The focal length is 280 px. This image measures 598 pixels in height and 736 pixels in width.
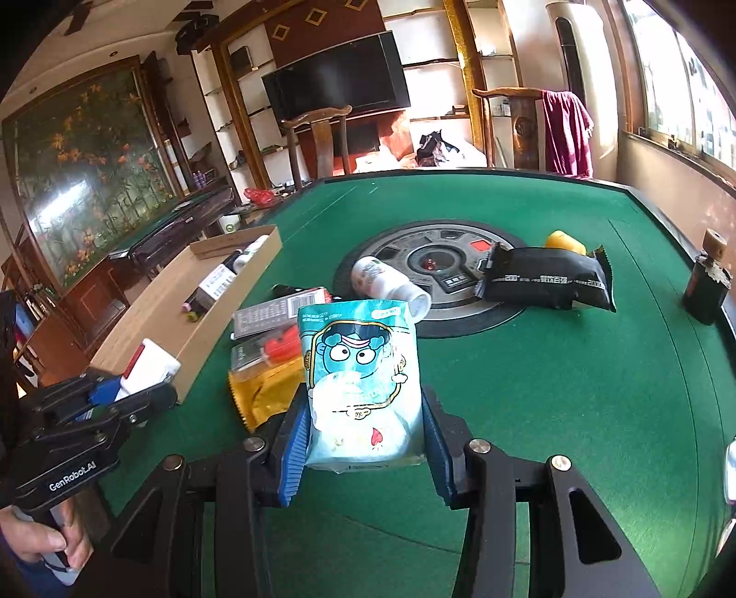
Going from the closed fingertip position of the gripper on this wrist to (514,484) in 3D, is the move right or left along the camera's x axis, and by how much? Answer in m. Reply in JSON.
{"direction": "right", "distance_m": 0.037}

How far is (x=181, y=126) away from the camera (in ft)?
7.673

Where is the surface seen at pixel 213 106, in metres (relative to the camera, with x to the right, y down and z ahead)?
(-1.616, -2.267, 2.075)

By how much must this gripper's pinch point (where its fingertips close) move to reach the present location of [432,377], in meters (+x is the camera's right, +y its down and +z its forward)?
(0.048, 0.006, 0.064)

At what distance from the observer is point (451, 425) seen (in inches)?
3.37

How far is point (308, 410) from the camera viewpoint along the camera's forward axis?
3.91 inches

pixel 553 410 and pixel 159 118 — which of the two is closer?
pixel 553 410

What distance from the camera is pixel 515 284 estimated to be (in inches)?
8.25

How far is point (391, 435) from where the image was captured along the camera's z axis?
95 mm

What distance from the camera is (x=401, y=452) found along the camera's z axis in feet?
0.302

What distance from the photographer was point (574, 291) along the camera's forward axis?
0.186 metres

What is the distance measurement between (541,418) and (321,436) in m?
0.140

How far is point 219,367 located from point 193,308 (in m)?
0.114

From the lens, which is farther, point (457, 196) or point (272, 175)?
point (272, 175)

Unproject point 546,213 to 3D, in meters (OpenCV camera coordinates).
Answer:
(0.282, -0.162, 0.348)

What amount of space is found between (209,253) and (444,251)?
407 mm

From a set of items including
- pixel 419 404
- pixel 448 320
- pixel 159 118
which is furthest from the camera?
pixel 159 118

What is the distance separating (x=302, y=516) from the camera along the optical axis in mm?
135

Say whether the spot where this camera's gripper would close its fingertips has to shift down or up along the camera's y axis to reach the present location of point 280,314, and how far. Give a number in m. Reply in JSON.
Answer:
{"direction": "up", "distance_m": 0.039}

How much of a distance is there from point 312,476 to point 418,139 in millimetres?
2371

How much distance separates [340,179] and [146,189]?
2.988 m

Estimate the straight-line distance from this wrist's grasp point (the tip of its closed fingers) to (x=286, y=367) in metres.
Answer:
0.083

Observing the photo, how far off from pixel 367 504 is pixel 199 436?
0.489ft

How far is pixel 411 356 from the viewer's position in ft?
0.346

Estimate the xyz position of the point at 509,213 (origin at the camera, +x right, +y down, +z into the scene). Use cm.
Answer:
(22.0, -15.7, 36.3)

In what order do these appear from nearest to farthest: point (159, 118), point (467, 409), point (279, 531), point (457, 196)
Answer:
point (279, 531)
point (467, 409)
point (457, 196)
point (159, 118)
